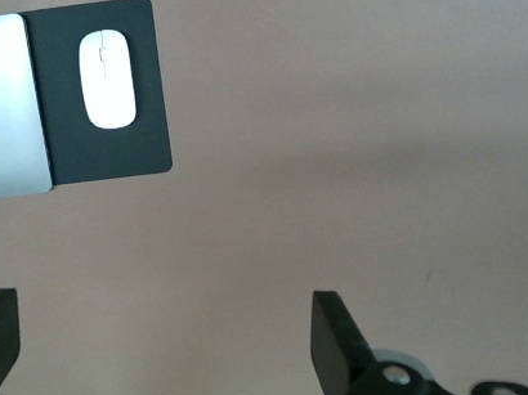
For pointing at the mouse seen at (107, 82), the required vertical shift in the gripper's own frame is up.
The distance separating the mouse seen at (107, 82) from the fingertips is 445 mm.
